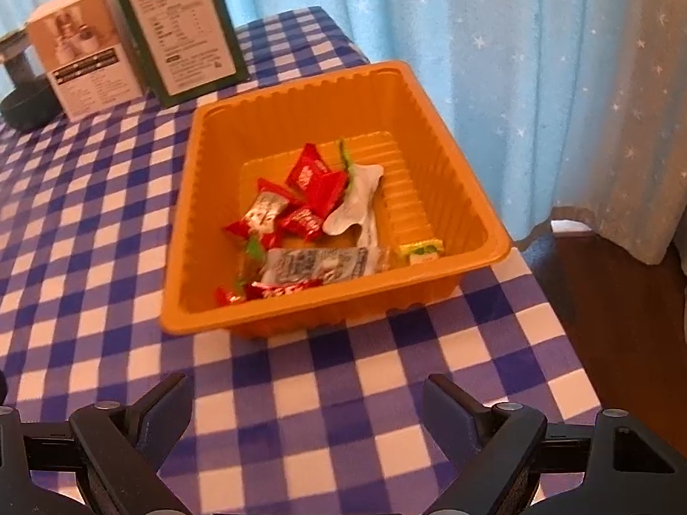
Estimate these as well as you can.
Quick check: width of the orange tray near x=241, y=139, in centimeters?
Just about 21.5 centimeters.
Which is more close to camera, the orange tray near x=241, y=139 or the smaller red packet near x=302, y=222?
The smaller red packet sits closer.
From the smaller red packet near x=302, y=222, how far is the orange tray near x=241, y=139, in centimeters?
It comes to 14.4 centimeters.
